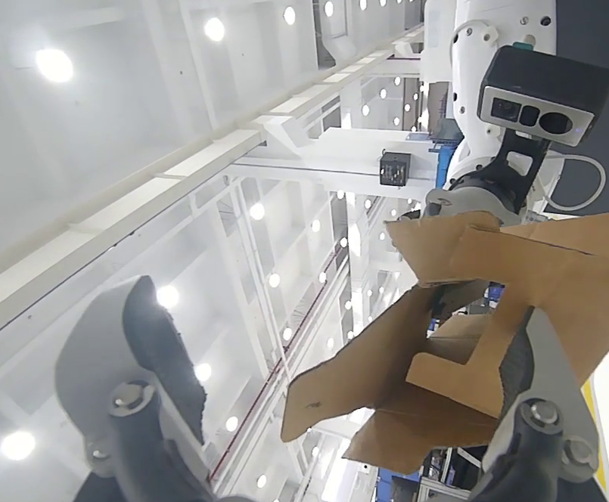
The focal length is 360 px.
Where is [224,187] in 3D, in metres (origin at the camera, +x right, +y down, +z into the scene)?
(-1.835, -1.458, 8.777)

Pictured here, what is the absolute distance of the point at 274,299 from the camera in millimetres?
10603

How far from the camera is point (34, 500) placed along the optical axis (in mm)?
6583

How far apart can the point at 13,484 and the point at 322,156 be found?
8837mm

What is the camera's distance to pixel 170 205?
695.9 cm

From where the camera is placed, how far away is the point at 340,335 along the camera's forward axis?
38.004ft

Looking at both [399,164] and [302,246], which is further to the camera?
[302,246]

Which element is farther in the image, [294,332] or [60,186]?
[294,332]

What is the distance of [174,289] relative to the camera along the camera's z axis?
329.82 inches

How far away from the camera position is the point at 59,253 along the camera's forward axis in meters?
5.696

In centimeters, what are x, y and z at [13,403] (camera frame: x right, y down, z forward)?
(-521.6, 270.0, 646.4)

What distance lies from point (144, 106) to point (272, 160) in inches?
108.61

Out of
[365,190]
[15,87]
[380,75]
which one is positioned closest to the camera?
[15,87]

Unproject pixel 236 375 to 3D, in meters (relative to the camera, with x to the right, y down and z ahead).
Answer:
(-1.933, 3.502, 10.117)

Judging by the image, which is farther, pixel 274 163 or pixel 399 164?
pixel 274 163

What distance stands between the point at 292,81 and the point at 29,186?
7.054m

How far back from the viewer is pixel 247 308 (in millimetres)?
9874

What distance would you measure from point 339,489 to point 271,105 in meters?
10.354

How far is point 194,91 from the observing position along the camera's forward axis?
8.714 metres

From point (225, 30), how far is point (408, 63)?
6.363 m

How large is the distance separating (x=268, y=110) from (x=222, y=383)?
7.321 metres

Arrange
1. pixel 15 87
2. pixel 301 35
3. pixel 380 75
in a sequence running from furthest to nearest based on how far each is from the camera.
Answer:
1. pixel 380 75
2. pixel 301 35
3. pixel 15 87

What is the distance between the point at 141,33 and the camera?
7.706 meters
